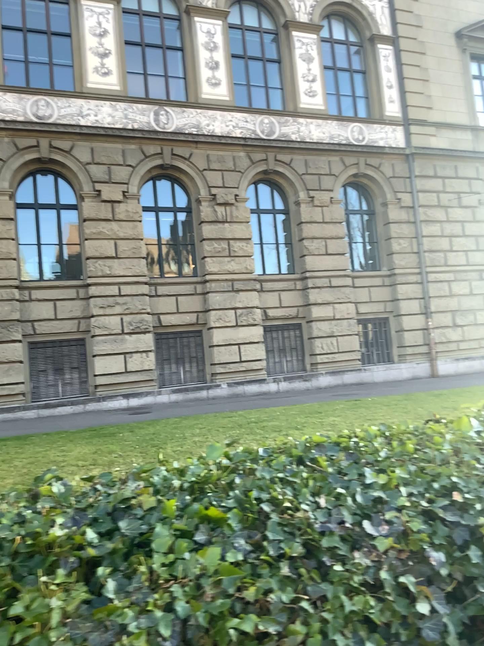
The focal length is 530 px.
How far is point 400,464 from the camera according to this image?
1.67 metres

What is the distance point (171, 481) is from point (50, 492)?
342mm

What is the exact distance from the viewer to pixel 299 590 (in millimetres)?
1190

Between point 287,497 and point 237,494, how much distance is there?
14 cm

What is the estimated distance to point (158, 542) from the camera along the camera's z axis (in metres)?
1.28

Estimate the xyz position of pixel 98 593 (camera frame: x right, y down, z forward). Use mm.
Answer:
(-308, 598, 1153)

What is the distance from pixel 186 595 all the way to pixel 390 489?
0.67 m

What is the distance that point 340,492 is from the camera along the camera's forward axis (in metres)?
1.50

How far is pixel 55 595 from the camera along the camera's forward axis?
112cm

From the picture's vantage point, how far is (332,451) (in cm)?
176

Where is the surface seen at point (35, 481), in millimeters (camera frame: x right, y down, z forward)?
(-624, 504, 1622)

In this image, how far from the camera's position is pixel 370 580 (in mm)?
1245

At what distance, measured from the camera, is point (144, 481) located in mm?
1645

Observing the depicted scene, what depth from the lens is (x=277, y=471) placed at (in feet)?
5.22

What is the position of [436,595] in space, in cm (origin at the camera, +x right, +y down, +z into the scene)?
(46, 66, 126)
